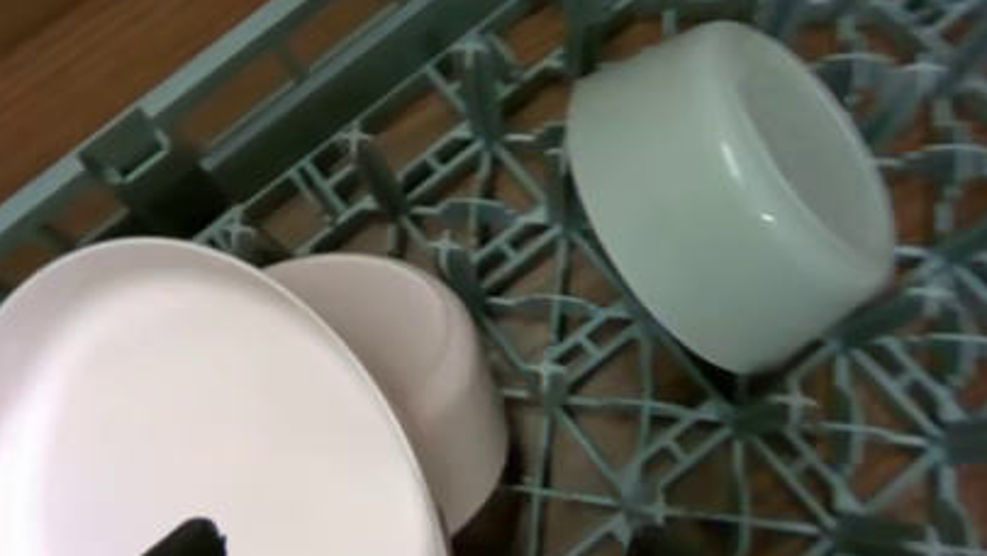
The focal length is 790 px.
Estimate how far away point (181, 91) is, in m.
0.282
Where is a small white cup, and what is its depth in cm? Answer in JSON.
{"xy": [727, 181], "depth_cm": 21.6}
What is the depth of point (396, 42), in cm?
32.9
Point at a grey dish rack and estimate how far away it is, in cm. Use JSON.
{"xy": [927, 486], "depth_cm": 28.8}
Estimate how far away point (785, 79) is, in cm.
24.5
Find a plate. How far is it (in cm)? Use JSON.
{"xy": [164, 398], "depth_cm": 24.8}
